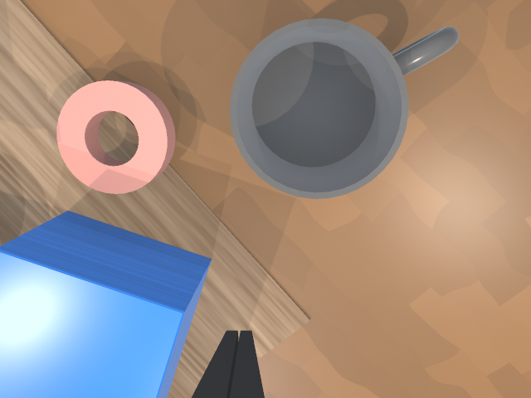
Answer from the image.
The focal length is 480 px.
In the left-right direction, the box @ (94, 311) is displaced from the claw by 8.0 cm left.
The gap from the gripper tips to the roll of tape @ (89, 148) is around 19.4 cm.
The straight-line distance between the gripper tips and the mug @ (325, 104) is 18.6 cm.
